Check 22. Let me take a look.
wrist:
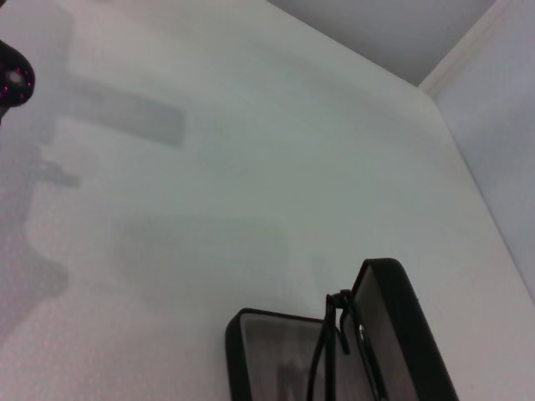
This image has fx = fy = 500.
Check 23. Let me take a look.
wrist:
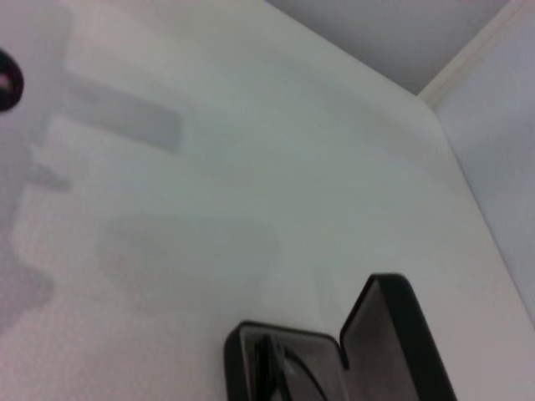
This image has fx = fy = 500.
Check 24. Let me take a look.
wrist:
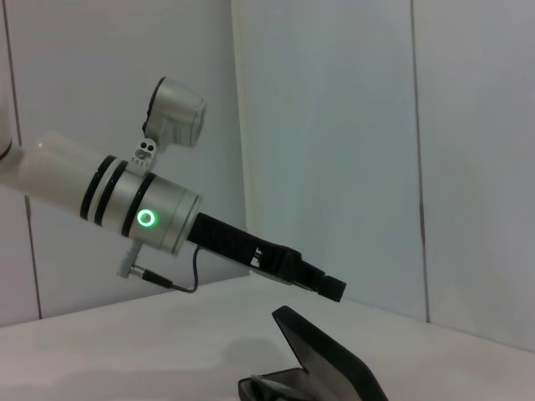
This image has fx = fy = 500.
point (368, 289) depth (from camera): 28.9 in
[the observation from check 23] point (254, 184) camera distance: 15.1 in
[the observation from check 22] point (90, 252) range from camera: 11.0 in
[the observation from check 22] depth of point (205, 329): 11.4 in
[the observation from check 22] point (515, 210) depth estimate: 24.4 in
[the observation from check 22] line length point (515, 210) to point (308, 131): 11.5 in
